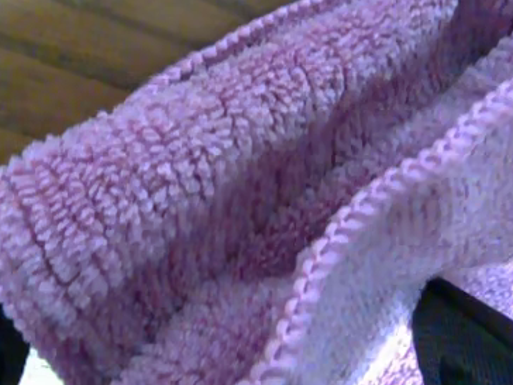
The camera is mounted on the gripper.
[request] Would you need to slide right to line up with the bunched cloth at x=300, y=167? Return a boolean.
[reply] true
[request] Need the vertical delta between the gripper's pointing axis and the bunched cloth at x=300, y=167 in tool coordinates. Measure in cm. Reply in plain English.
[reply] Roughly 3.0 cm up.
